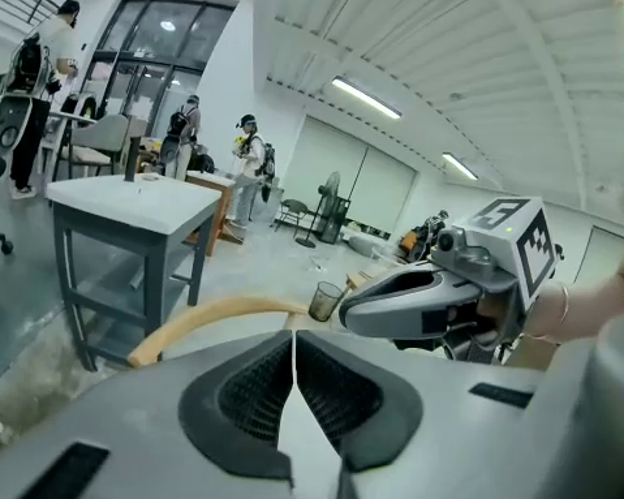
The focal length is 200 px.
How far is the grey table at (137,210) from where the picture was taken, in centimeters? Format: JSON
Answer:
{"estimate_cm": 37}
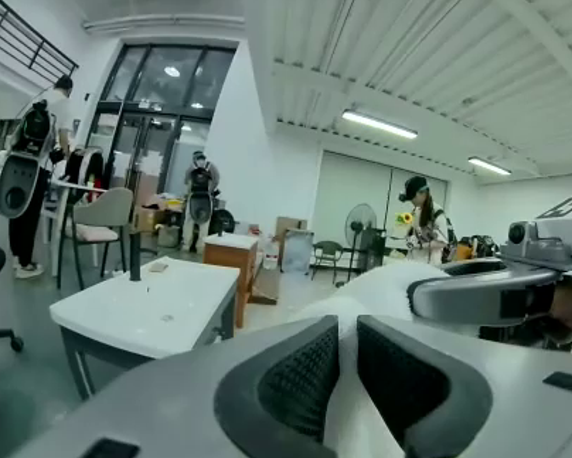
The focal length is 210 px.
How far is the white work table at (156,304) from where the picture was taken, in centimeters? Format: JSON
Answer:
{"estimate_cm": 64}
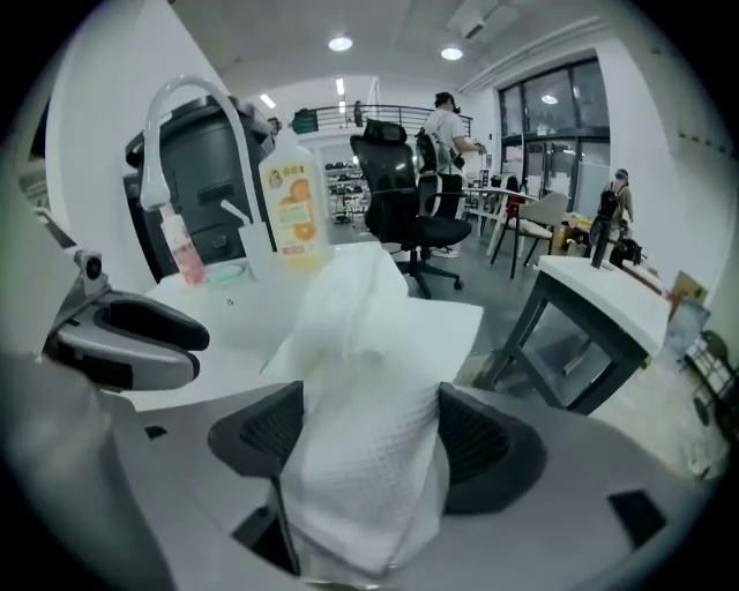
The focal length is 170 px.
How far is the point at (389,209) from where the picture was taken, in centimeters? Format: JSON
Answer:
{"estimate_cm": 81}
